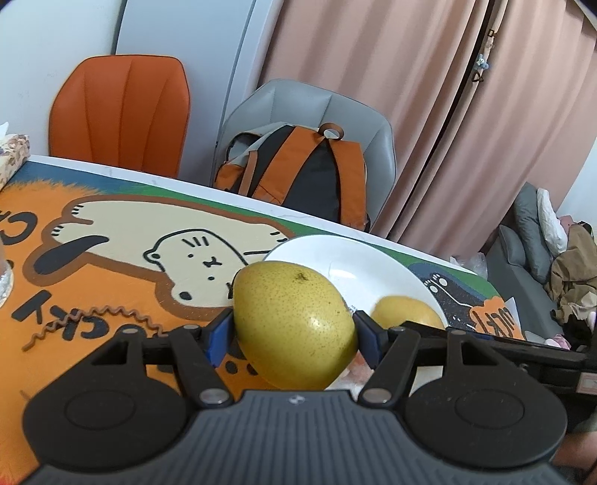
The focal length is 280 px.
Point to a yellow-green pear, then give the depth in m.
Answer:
[293, 325], 0.116 m

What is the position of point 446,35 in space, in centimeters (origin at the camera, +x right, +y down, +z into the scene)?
(77.6, -110.1, 95.1)

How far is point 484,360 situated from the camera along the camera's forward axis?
0.070 m

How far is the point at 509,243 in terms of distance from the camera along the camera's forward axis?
153.6 centimetres

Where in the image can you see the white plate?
(358,261)

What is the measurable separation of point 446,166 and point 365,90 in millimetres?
633

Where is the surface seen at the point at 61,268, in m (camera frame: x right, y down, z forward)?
(-0.238, 0.021, 0.207)

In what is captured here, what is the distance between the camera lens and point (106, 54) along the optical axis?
2.111 ft

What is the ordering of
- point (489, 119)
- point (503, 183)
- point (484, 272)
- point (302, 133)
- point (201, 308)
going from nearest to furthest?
point (201, 308), point (302, 133), point (489, 119), point (503, 183), point (484, 272)

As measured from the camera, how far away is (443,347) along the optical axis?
0.086 m

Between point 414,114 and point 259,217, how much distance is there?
1.286m

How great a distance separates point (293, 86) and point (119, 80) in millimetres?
575

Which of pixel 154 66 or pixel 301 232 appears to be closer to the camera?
pixel 301 232

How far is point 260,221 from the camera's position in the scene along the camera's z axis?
375 mm

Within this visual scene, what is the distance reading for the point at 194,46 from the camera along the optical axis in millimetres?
697

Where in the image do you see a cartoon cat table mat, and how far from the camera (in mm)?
(112, 239), 263 mm

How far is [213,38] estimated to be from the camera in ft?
2.267

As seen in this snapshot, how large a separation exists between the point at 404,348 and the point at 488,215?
2026mm

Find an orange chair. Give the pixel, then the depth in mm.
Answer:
[119, 112], 691 mm

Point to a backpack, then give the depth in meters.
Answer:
(302, 172), 0.620 meters

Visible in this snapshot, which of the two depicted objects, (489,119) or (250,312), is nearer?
(250,312)

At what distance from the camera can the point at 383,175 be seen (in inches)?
26.87
